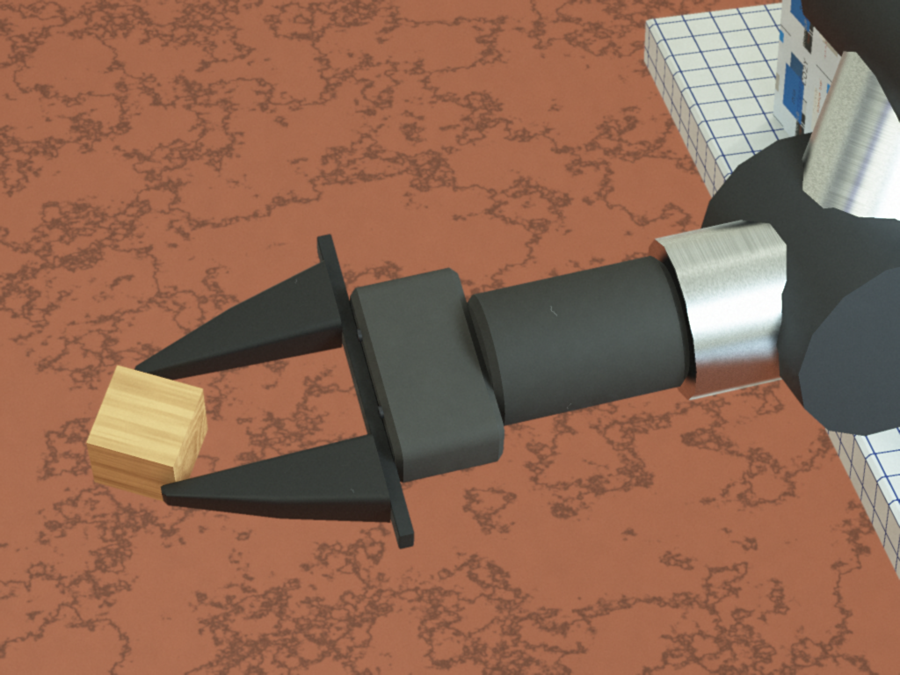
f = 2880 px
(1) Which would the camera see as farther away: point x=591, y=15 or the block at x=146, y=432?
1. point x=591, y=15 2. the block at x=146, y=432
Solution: 1. point x=591, y=15
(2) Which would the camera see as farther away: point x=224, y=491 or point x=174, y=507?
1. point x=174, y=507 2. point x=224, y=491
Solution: 1. point x=174, y=507
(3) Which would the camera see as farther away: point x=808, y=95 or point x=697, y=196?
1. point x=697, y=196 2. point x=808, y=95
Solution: 1. point x=697, y=196
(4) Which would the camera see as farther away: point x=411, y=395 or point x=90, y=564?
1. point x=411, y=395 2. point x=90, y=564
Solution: 2. point x=90, y=564
